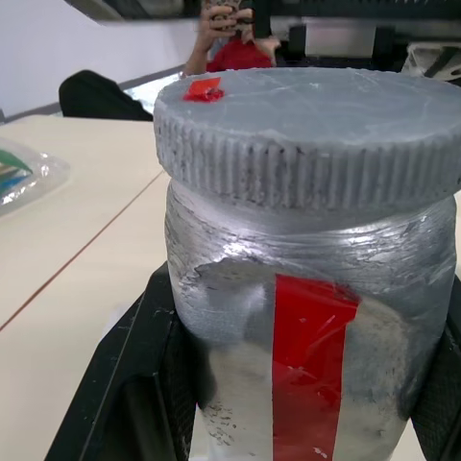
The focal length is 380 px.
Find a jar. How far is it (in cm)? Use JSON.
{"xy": [314, 326], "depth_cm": 5.6}
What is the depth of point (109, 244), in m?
0.346
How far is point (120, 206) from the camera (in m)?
0.406
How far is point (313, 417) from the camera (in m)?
0.064
